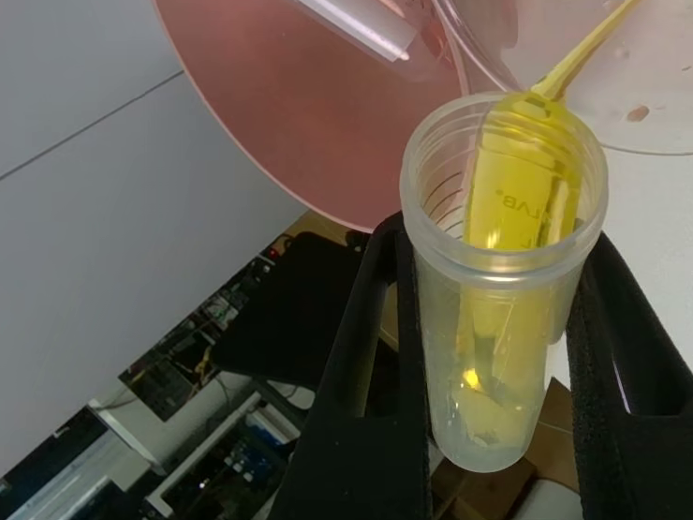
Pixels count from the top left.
What is the depth value of the spot at (71, 243)? Report lengths in metres. Answer: 0.46
Estimate the distance between the camera and the spot at (193, 475). Report lengths in metres. Answer: 2.64
Can you tell me which is farther away, the spot at (169, 485) or the spot at (137, 176)? Answer: spot at (169, 485)
Give the depth of the spot at (192, 465) relative to the camera. Report lengths in metres. Answer: 2.66
The spot at (200, 514): more than 3.8 m from the lens or not? (yes/no) Answer: No
Find the depth of the spot at (242, 412). Report lengths in metres. Answer: 2.71
